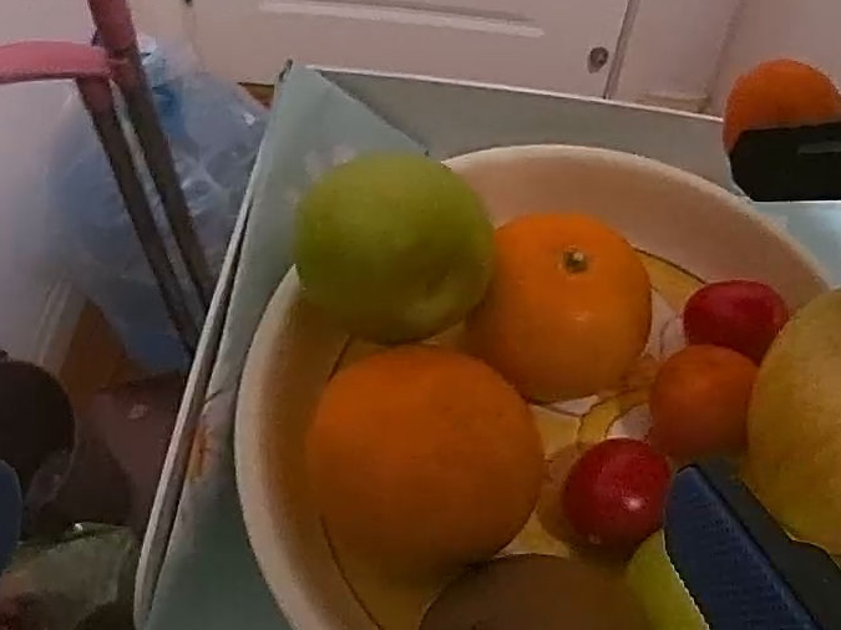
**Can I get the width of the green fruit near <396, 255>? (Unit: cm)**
5.1 centimetres

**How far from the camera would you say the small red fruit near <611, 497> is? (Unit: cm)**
18.5 centimetres

